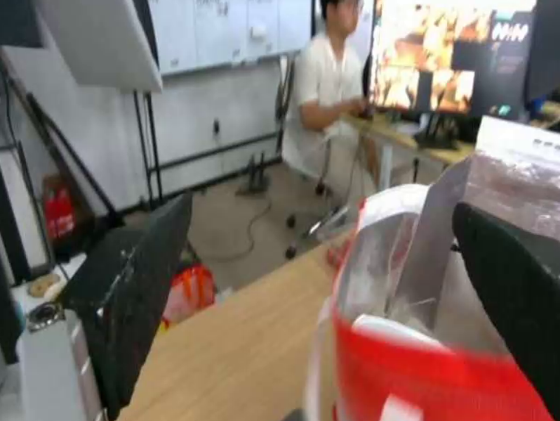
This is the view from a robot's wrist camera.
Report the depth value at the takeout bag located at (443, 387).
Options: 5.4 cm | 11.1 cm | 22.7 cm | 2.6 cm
22.7 cm
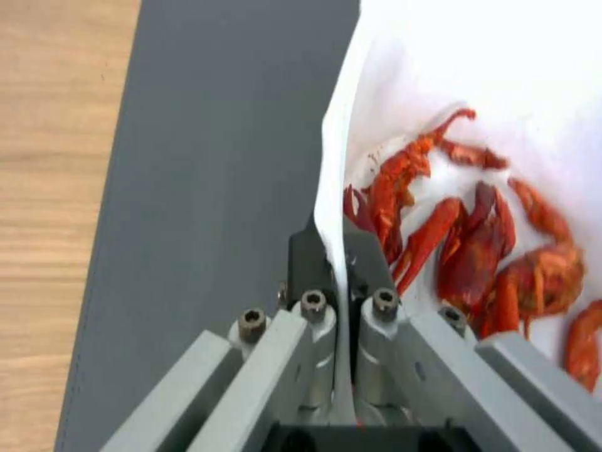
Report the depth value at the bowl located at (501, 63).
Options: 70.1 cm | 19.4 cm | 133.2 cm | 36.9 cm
19.4 cm
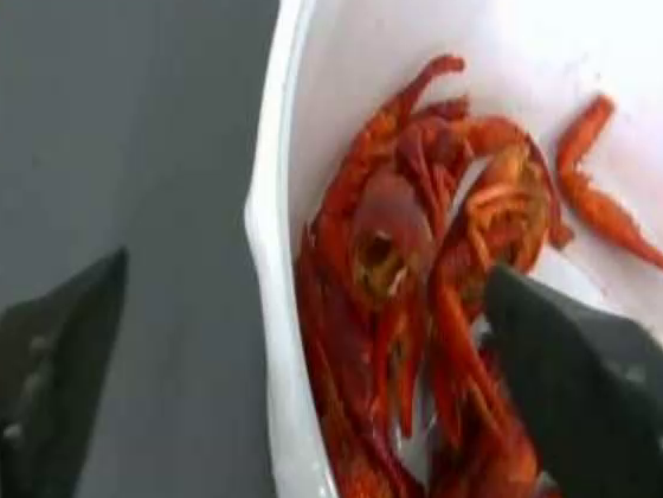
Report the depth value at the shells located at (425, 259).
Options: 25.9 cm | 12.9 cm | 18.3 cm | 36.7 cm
18.3 cm
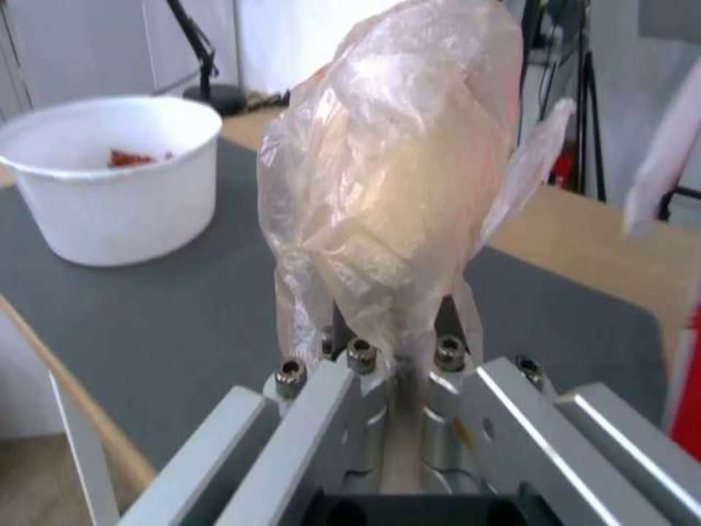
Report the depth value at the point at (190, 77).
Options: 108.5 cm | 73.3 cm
108.5 cm
